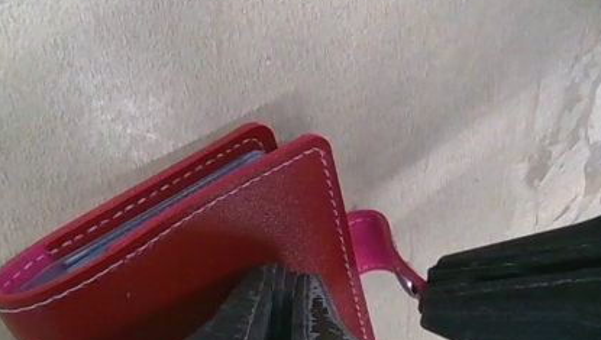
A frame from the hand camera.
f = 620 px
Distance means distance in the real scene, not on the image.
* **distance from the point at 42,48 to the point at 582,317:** 4.7 inches
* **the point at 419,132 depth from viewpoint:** 7.5 inches
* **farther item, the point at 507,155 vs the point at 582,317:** The point at 507,155
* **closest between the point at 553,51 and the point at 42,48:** The point at 42,48
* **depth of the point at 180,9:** 5.4 inches
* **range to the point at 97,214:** 5.3 inches
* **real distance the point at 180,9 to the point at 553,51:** 5.6 inches
